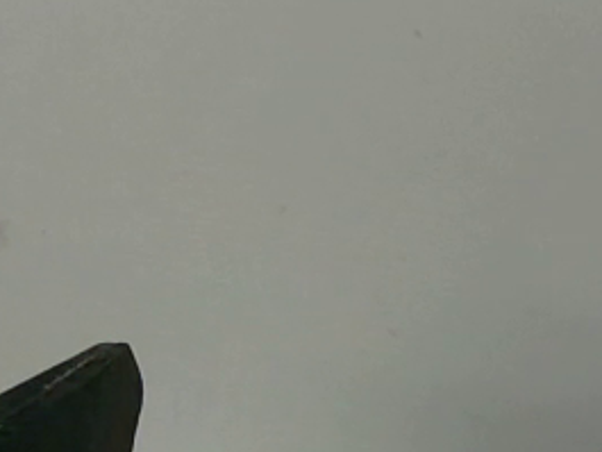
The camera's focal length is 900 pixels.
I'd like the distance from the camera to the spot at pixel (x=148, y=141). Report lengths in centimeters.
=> The spot at pixel (x=148, y=141) sits about 46.5 centimeters away.
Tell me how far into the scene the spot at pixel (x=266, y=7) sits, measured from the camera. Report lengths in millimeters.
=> It's about 506 millimeters away.
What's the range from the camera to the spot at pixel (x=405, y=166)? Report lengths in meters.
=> Close to 0.449 meters.
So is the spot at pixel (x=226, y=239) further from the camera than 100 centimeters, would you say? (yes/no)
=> no
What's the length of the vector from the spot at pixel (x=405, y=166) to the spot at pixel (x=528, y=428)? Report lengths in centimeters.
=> Estimated: 14.4 centimeters.
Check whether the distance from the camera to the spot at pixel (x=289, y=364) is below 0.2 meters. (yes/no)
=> no
